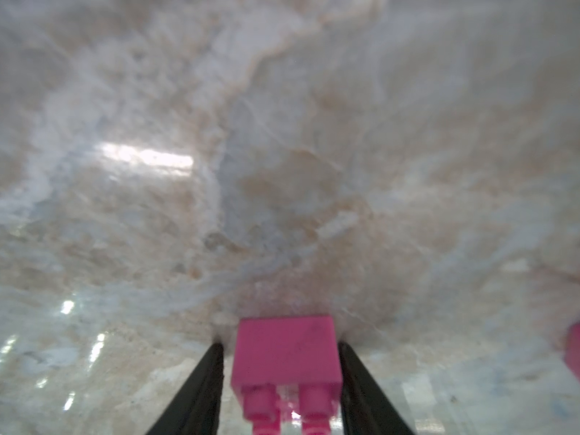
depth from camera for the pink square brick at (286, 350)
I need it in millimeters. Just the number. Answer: 77
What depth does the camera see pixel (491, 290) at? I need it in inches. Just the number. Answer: 3.0
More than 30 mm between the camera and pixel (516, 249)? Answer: yes
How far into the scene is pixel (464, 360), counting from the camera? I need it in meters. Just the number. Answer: 0.103
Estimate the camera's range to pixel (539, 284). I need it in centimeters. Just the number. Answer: 7.5
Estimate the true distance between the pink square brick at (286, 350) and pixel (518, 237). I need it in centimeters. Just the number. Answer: 7.1
